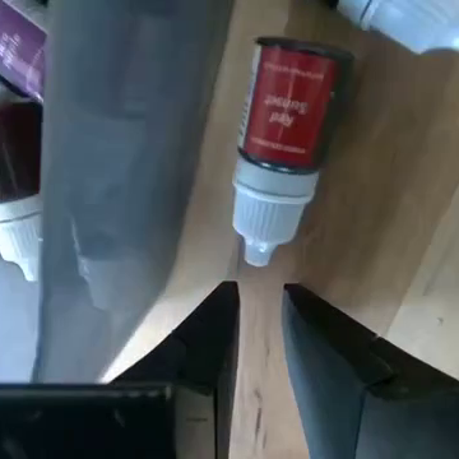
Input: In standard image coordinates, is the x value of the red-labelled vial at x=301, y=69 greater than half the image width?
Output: yes
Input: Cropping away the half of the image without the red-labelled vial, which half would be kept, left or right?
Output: right
